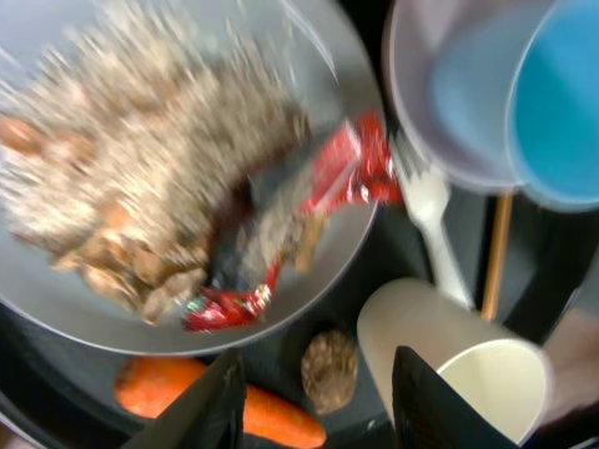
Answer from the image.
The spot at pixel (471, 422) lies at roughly 2.3 in from the camera.
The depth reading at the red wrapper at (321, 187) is 6.3 in.
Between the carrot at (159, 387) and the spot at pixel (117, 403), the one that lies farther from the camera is the spot at pixel (117, 403).
